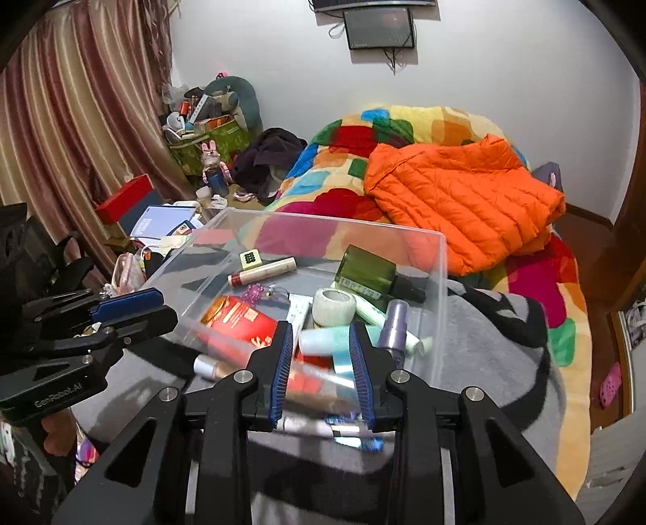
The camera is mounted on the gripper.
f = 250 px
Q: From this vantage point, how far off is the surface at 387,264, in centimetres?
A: 23.2 centimetres
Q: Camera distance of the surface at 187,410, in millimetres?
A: 63 millimetres
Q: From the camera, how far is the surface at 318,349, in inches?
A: 7.5 inches
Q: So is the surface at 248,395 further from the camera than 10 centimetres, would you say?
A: no
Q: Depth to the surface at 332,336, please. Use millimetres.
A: 192 millimetres
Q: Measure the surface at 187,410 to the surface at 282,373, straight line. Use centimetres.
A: 3.7 centimetres
